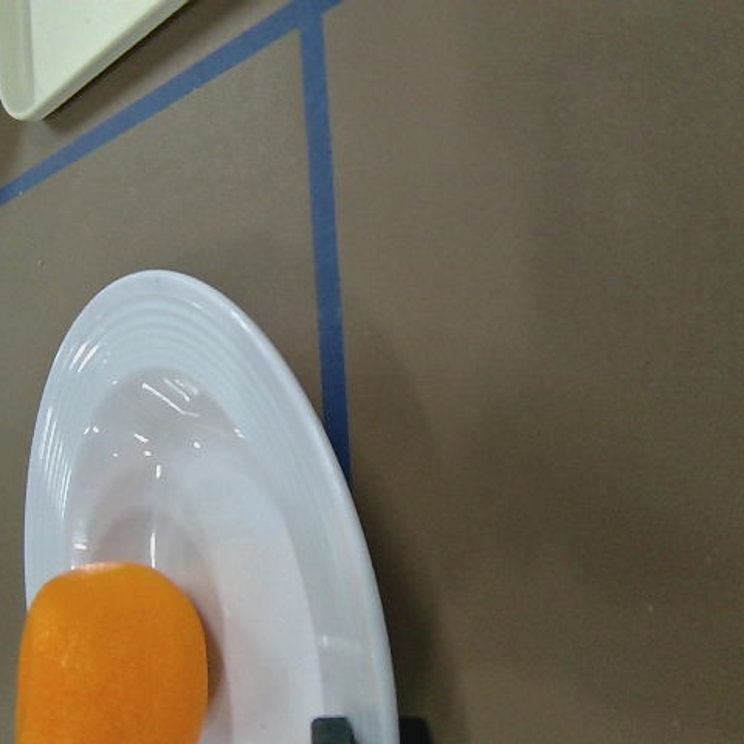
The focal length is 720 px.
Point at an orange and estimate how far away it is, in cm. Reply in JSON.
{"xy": [112, 670], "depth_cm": 20.7}
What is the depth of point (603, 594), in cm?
16.6
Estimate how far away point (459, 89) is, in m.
0.196
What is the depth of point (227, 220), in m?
0.263
